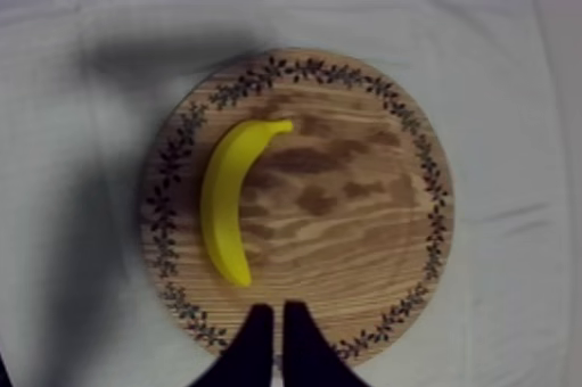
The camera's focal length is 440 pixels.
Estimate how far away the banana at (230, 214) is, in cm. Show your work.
Real size ≈ 12.5 cm
Opposite edges: (216, 268), (257, 120)
Size in pixels = √((257 − 216)² + (268 − 120)²) = 154 px
Depth = focal length × real size ÷ size in pixels = 440 × 12.5 ÷ 154 = 35.7 cm
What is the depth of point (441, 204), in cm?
43.1
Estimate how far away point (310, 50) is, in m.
0.38
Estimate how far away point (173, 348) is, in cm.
37.0
